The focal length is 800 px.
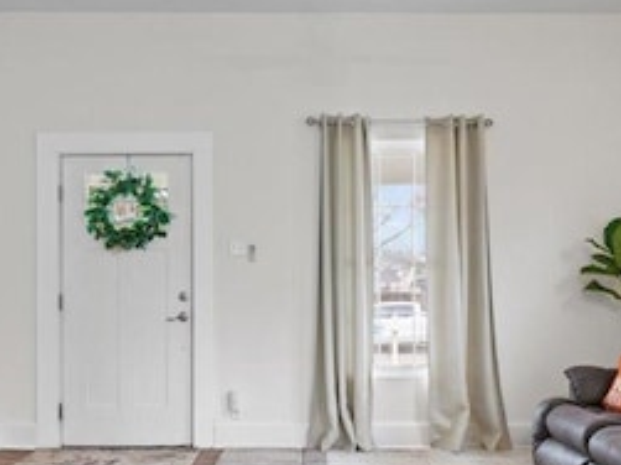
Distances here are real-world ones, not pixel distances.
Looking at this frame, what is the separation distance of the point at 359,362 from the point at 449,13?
95.2 inches

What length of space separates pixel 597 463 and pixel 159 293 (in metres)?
2.99

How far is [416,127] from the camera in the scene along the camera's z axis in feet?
18.0

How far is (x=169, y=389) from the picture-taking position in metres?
5.33

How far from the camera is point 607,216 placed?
5453 mm

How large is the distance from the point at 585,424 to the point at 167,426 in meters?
2.75

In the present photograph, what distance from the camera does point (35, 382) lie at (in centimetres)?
531

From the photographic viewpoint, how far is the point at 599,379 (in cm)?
442

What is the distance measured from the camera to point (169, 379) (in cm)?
533

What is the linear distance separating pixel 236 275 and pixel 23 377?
1.58 meters

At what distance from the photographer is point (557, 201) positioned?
5.45 metres

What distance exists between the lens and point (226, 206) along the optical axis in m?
5.40

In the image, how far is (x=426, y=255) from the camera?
538 cm

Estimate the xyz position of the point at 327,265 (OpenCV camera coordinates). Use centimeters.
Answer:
(12, 23, 528)

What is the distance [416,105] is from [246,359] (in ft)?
6.80

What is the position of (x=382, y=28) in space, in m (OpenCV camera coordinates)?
(0.49, -1.37, 5.49)

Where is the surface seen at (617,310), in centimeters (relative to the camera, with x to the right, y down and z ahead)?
(209, 54, 542)

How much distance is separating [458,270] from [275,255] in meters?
1.23
